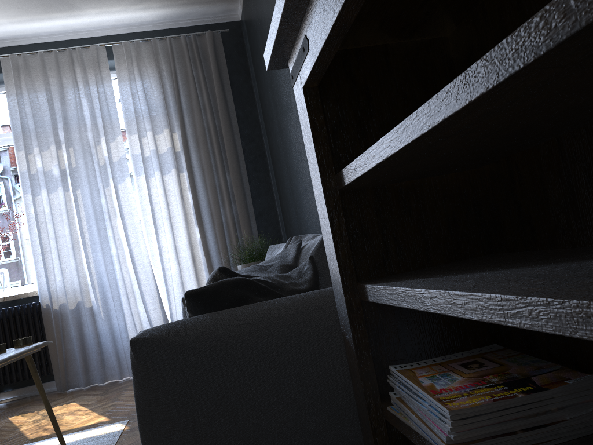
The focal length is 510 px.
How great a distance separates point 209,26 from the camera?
471 centimetres

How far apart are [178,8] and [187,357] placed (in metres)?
4.06

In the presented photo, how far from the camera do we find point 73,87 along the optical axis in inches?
169

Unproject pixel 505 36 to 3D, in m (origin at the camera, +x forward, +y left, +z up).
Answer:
(0.99, -0.41, 0.38)

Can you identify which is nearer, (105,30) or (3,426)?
(3,426)

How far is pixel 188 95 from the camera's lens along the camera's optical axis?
14.6 feet

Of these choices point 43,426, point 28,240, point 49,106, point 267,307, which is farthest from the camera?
point 28,240

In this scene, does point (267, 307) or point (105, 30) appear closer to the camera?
point (267, 307)

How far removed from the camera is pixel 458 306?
0.63m

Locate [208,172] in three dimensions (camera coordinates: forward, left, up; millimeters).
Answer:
(4382, 749, 497)

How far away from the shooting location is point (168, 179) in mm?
4328

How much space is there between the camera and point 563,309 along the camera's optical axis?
0.44 metres

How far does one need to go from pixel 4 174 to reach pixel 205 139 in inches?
71.6

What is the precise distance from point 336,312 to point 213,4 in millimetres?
4018

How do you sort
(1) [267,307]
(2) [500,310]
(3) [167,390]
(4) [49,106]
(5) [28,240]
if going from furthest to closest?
1. (5) [28,240]
2. (4) [49,106]
3. (1) [267,307]
4. (3) [167,390]
5. (2) [500,310]

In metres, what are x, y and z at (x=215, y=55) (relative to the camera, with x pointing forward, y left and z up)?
(4.48, 0.70, 1.52)

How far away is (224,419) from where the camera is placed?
112 cm

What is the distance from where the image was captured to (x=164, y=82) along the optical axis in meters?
4.38

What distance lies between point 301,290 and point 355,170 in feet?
2.07

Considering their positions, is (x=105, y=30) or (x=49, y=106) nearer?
(x=49, y=106)

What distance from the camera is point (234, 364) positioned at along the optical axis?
1129mm

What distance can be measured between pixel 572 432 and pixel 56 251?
164 inches

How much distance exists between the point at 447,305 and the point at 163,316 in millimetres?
3844
